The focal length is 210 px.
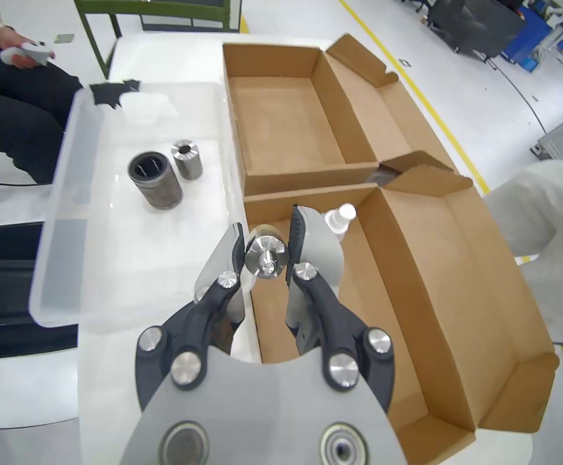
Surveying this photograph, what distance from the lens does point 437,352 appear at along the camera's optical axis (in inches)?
9.64

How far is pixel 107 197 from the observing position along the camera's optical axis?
309 mm

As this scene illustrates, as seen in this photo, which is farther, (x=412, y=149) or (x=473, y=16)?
(x=473, y=16)

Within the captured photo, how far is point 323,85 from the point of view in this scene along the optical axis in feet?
1.45

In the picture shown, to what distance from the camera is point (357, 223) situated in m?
0.35

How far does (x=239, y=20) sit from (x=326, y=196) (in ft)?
6.60

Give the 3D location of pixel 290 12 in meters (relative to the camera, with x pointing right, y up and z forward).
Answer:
(0.158, 2.047, 1.908)

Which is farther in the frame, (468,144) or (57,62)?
(468,144)

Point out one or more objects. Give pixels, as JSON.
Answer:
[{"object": "stubby silver metal cylinder", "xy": [266, 260]}]

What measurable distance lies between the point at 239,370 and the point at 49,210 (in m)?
0.26

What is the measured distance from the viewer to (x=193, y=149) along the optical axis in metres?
0.30

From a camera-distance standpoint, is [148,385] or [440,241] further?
[440,241]

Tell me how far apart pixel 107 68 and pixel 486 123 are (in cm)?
292.3

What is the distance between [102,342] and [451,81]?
3.07 m

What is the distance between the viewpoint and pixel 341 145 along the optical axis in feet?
1.33

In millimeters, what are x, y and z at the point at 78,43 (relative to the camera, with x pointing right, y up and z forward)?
(-1342, 1242, 1290)

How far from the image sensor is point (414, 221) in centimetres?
30.9

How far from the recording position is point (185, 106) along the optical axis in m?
0.32
